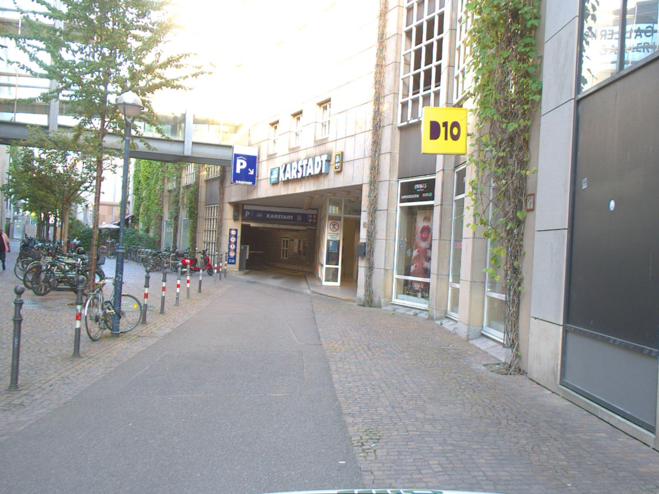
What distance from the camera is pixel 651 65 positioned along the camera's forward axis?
223 inches

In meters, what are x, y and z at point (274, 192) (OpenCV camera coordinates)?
(-2.15, -2.02, 25.83)

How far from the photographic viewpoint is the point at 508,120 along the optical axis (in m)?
8.66

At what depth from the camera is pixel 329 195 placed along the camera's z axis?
22.5 m

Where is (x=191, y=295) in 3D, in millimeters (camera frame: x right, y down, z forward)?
(-3906, 1324, 19047)

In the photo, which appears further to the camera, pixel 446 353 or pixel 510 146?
pixel 446 353

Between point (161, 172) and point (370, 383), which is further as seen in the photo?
point (161, 172)

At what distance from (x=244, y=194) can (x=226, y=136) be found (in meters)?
4.17

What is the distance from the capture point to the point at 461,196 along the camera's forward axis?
14207mm

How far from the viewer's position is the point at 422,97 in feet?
54.1

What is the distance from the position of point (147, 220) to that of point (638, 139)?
157 feet

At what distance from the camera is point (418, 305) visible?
54.2ft

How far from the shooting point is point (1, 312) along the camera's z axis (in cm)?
1331

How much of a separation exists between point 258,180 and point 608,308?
22.4 metres

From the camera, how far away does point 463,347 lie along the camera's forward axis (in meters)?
10.9

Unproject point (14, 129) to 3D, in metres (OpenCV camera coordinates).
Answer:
(-12.34, -4.39, 26.52)

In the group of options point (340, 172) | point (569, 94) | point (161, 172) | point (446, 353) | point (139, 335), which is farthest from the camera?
point (161, 172)

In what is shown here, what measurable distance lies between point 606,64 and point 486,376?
12.4 ft

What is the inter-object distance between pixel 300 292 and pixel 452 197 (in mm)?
8276

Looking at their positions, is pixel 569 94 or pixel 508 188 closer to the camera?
pixel 569 94

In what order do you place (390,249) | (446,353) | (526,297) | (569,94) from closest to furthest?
(569,94) < (526,297) < (446,353) < (390,249)

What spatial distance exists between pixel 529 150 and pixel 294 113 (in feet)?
53.5

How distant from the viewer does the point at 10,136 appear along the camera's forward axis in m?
26.4
